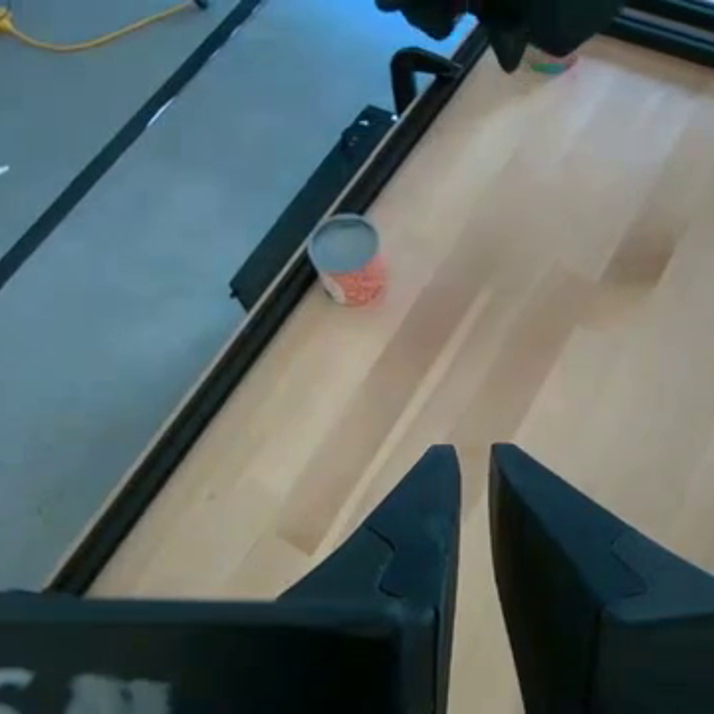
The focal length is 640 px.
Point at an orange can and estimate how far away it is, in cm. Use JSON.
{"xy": [344, 248], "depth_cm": 58.2}
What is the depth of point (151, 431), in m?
1.471
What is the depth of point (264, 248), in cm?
108.5
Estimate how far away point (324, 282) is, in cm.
59.9
